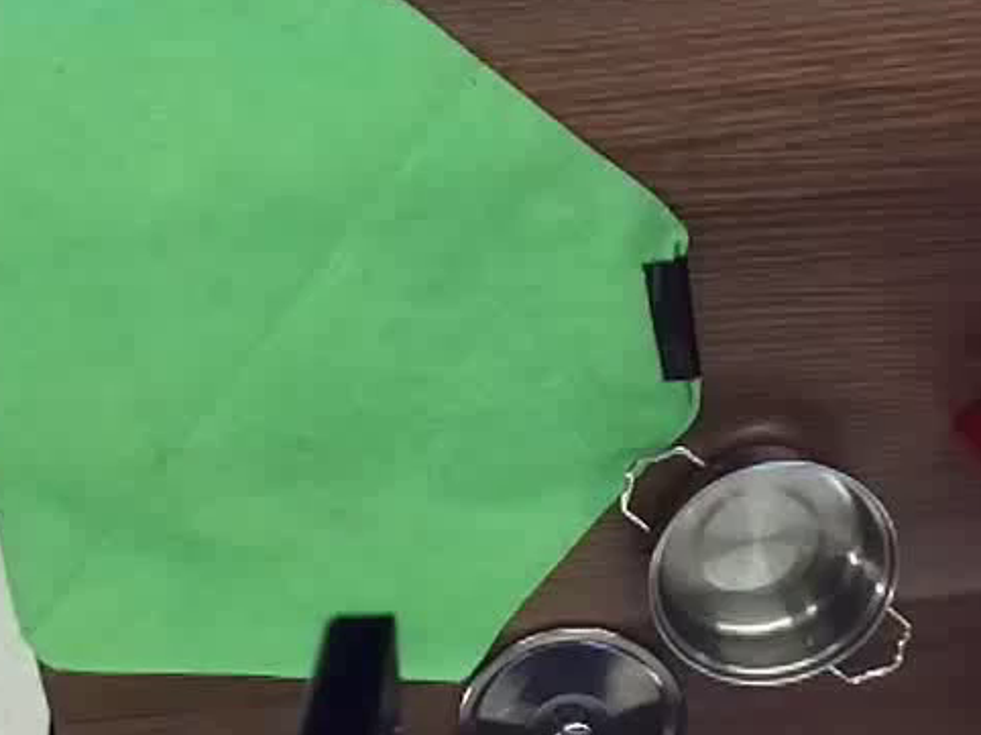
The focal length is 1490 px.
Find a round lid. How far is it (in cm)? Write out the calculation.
Position in the image: (570, 707)
Opposite edges: (460, 722), (680, 722)
Span in the image = 680 - 460 = 220 px
Actual span ≈ 9.1 cm
Depth = focal length × actual span / span in the image = 1490 × 9.1 / 220 = 61.6 cm
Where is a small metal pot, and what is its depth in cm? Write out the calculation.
Position in the image: (770, 554)
Opposite edges: (649, 567), (895, 562)
Span in the image = √((895 - 649)² + (567 - 562)²) = 246 px
Actual span ≈ 9.4 cm
Depth = focal length × actual span / span in the image = 1490 × 9.4 / 246 = 56.9 cm
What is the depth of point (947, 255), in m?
0.545
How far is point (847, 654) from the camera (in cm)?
58.9
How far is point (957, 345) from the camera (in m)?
0.561
